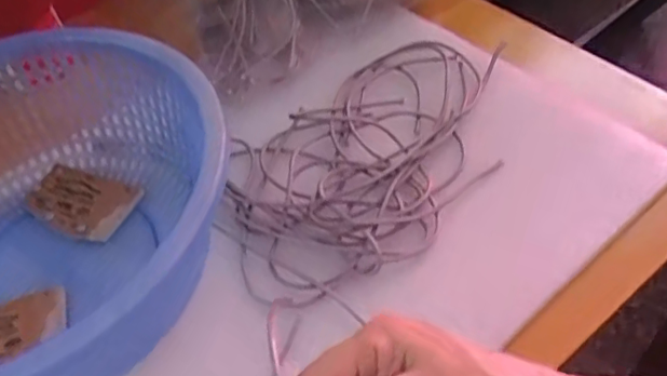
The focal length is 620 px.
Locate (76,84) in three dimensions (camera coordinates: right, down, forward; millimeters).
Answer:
(-203, -81, 492)

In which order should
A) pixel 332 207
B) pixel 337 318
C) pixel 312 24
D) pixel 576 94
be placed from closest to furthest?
pixel 337 318 < pixel 332 207 < pixel 576 94 < pixel 312 24

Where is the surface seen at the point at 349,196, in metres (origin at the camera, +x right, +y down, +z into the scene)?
(0.012, 0.006, 0.471)

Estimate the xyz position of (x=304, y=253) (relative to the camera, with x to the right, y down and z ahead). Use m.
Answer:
(-0.021, 0.047, 0.447)

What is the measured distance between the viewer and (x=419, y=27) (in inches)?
23.52

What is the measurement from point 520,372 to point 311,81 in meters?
0.354

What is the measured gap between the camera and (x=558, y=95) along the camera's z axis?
51.9cm

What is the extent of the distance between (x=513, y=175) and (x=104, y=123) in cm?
33.2

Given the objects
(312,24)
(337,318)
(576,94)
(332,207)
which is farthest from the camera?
(312,24)

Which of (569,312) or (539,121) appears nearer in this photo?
(569,312)

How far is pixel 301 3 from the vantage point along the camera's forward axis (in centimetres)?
60.1

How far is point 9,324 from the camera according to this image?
0.432 meters

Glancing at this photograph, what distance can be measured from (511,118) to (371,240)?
0.532 ft

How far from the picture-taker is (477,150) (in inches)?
19.34

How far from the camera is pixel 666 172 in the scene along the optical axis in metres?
0.471

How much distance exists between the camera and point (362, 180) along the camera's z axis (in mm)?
481

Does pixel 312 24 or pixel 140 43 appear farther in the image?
pixel 312 24

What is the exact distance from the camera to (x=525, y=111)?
506 mm

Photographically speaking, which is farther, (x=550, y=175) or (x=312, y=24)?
(x=312, y=24)

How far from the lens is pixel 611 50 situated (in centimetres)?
125.7

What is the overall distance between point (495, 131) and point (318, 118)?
0.144 metres

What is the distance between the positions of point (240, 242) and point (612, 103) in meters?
0.321

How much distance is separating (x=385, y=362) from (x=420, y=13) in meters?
0.431
